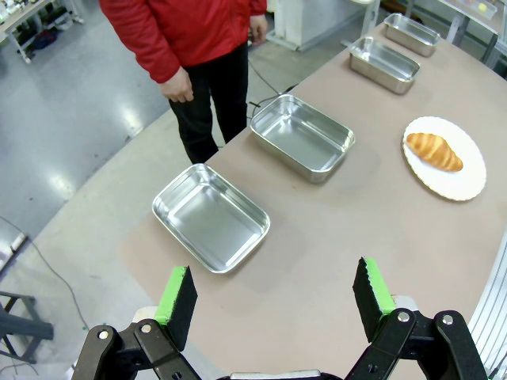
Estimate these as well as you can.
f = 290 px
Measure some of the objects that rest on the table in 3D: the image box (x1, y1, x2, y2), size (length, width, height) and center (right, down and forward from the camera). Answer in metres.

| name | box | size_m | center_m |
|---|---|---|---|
| rectangular metal tray | [152, 164, 270, 273] | [0.175, 0.131, 0.050] | [-0.076, 0.046, 0.489] |
| rectangular metal tray | [250, 94, 355, 183] | [0.187, 0.145, 0.057] | [0.090, -0.102, 0.555] |

